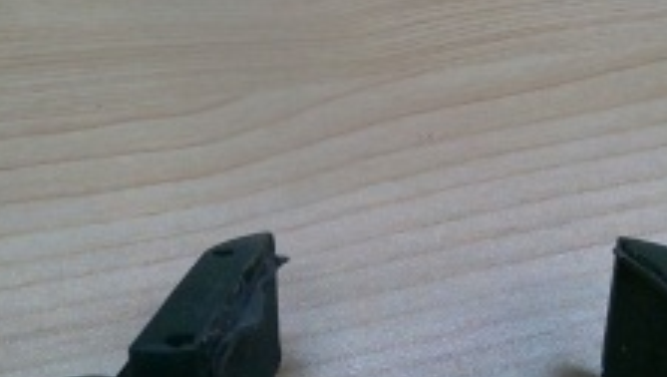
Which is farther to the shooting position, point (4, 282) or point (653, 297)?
point (4, 282)

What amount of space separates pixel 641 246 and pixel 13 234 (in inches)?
4.30

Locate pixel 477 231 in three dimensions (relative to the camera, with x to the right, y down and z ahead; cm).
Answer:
(2.8, 0.8, 12.3)

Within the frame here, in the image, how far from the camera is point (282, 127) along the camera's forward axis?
142mm

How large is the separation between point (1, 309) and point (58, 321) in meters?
0.011

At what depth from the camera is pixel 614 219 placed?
0.410 feet

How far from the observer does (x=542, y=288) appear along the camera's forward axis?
0.115 metres

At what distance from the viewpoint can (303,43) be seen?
160mm

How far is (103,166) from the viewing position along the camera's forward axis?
0.136 m

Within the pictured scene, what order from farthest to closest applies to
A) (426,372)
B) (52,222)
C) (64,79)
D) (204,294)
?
(64,79) > (52,222) > (426,372) > (204,294)

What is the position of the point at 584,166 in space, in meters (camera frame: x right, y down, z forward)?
(0.053, -0.005, 0.134)

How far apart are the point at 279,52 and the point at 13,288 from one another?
3.07 inches

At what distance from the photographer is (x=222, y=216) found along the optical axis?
127 mm

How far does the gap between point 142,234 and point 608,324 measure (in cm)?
8.4

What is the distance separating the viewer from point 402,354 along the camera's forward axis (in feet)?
0.352

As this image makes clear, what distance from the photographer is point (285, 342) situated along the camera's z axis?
0.109 m

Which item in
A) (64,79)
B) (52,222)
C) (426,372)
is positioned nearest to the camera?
(426,372)

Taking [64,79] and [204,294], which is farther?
[64,79]

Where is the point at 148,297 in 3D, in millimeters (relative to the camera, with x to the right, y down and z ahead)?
(-32, 19, 115)

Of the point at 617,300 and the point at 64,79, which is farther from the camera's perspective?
the point at 64,79

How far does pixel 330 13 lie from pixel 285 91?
30 mm

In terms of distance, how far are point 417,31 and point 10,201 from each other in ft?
0.323

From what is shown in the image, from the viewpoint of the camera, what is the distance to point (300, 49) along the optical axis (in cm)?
15.9
